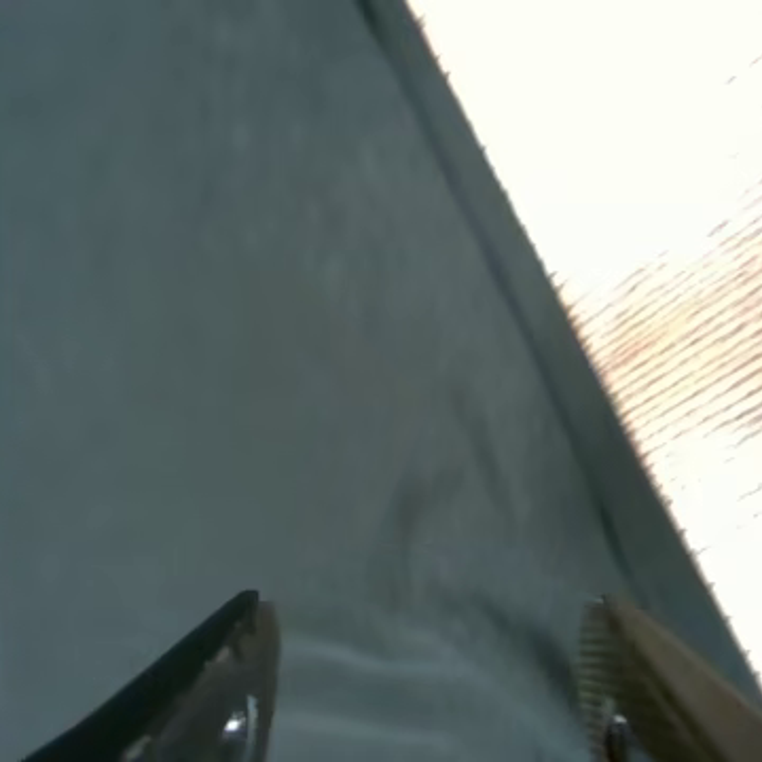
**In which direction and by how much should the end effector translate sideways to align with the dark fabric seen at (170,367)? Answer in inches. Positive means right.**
-3

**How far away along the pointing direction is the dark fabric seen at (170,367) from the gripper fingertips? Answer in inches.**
5

